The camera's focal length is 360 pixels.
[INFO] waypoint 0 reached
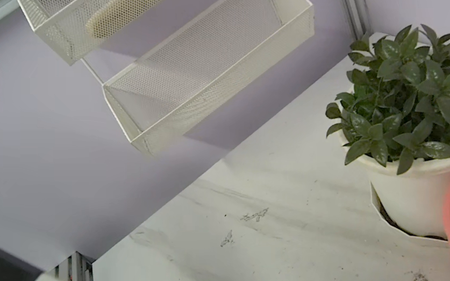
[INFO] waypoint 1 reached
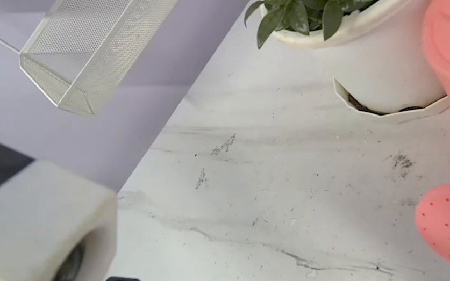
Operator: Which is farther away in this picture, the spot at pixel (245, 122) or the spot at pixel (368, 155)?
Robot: The spot at pixel (245, 122).
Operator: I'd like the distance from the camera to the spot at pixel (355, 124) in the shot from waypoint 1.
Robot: Approx. 0.37 m.
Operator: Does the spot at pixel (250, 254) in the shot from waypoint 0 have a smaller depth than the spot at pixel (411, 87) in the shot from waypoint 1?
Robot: No.
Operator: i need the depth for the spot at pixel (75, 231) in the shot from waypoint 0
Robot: Approx. 0.71 m.
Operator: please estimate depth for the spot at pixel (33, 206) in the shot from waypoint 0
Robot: Approx. 0.67 m.
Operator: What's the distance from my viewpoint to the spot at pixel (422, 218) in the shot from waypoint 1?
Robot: Approx. 0.18 m.
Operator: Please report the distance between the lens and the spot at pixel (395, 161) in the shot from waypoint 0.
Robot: Approx. 0.31 m.
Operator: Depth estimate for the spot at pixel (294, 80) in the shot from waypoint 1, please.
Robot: Approx. 0.46 m.
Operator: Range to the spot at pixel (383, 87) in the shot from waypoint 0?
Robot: Approx. 0.33 m.
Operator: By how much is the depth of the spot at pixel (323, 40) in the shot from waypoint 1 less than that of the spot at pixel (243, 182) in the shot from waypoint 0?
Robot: 0.40 m.
